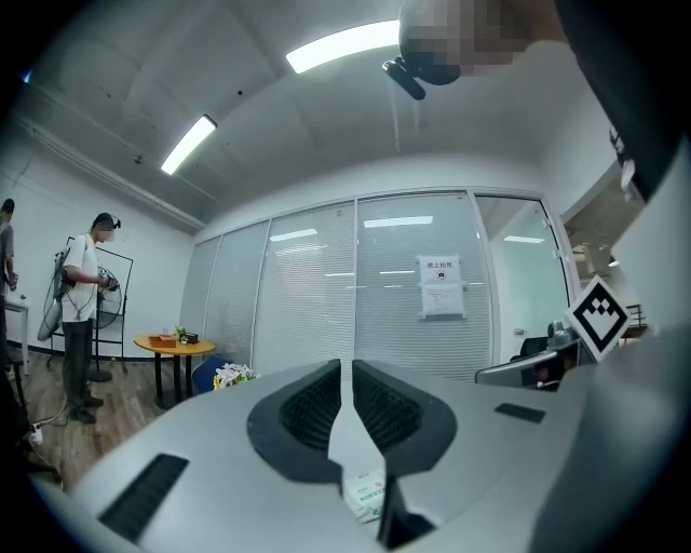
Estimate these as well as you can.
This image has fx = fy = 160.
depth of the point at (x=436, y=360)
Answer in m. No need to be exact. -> 1.1
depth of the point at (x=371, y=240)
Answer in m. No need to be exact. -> 1.5
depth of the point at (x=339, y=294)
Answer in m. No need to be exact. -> 1.4
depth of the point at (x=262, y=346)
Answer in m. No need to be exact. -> 1.6
